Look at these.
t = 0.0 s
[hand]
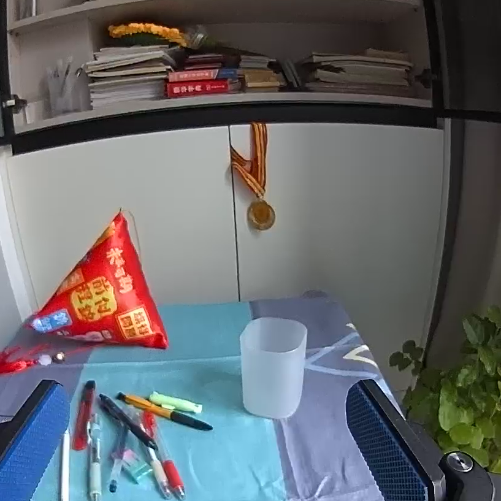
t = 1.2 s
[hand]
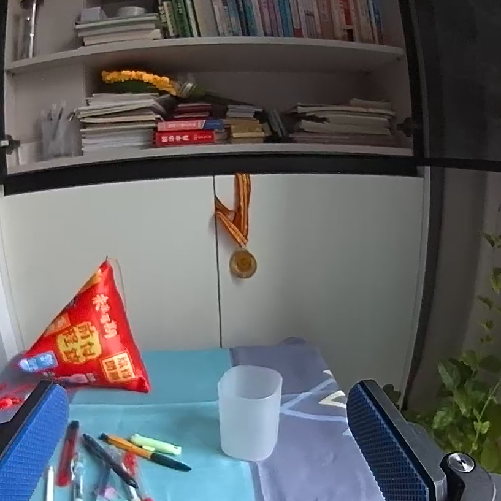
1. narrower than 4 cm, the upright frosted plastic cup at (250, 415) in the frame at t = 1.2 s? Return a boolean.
False
